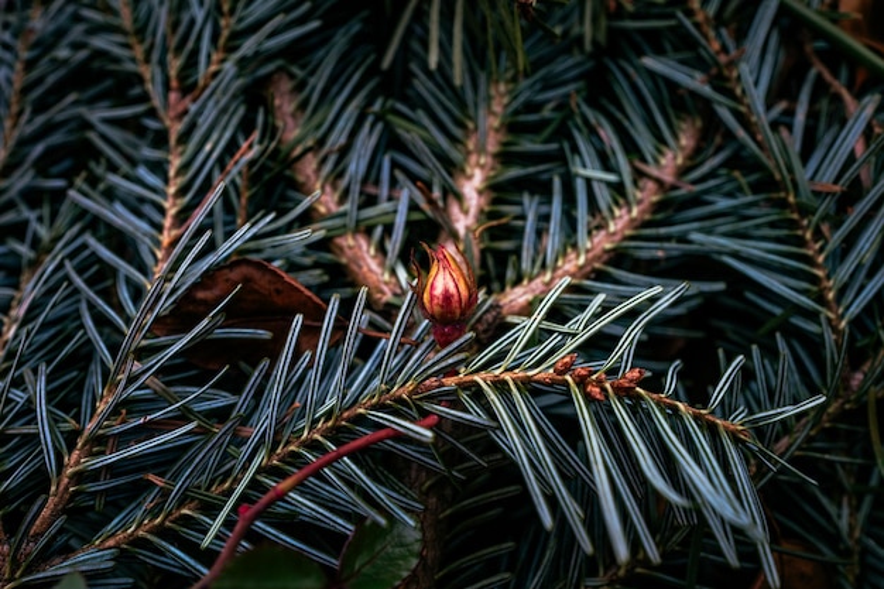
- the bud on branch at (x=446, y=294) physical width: 12 millimetres.
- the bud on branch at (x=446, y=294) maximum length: 20 millimetres.
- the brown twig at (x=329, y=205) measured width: 7 millimetres.
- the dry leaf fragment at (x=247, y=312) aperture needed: 24 millimetres.
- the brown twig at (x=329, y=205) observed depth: 300 millimetres.
